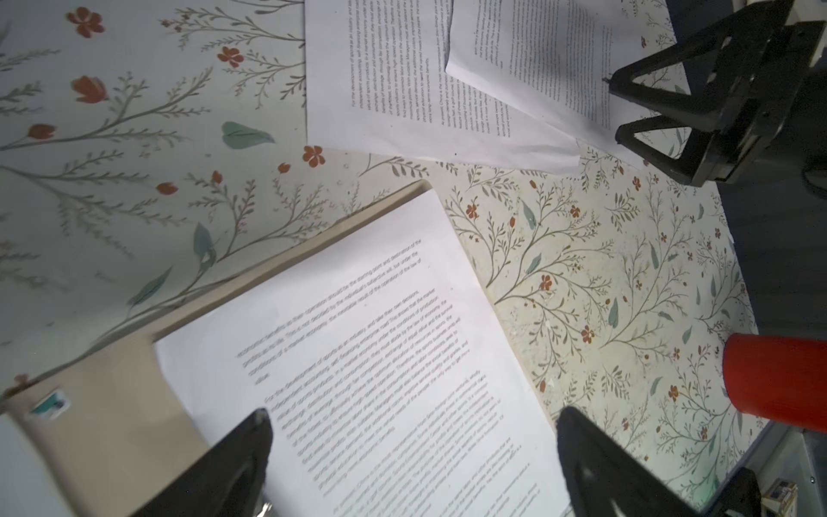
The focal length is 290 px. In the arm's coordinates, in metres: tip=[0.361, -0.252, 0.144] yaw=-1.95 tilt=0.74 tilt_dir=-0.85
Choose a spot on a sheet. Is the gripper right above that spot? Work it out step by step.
Sheet: pixel (366, 345)
Where the gripper would land: (344, 366)
Error right in the picture ≈ 0.016 m
Error up in the picture ≈ 0.013 m
Picture right, in the arm's axes = (cos(yaw), sin(yaw)) = (cos(-1.95), sin(-1.95)) = (-0.370, -0.929)
Picture up, in the arm's axes = (-sin(yaw), cos(yaw)) = (0.929, -0.370)
Move = error right × picture right + error up × picture up = 0.016 × (-0.370, -0.929) + 0.013 × (0.929, -0.370) = (0.006, -0.020) m
New position = tip + move = (0.361, -0.252) + (0.006, -0.020) = (0.367, -0.272) m
Length of the move = √(0.006² + (-0.020)²) = 0.021 m
Lined up (within 0.02 m)? 0.021 ≥ 0.02, so no
